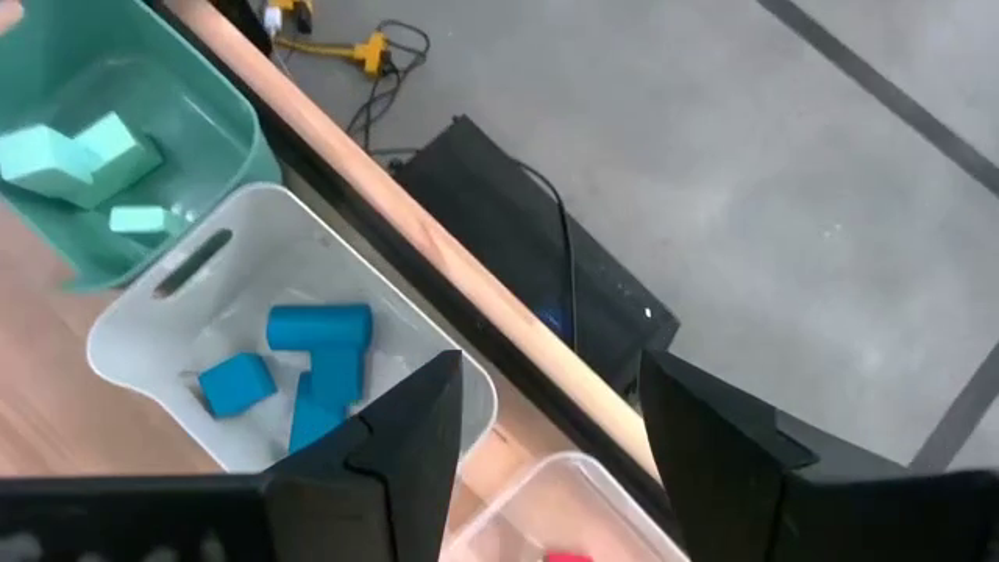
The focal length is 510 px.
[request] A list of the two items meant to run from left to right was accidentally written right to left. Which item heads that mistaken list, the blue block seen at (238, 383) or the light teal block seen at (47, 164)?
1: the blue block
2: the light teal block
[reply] 1
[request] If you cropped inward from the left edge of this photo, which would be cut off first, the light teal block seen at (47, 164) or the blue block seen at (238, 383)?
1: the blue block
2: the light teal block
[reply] 2
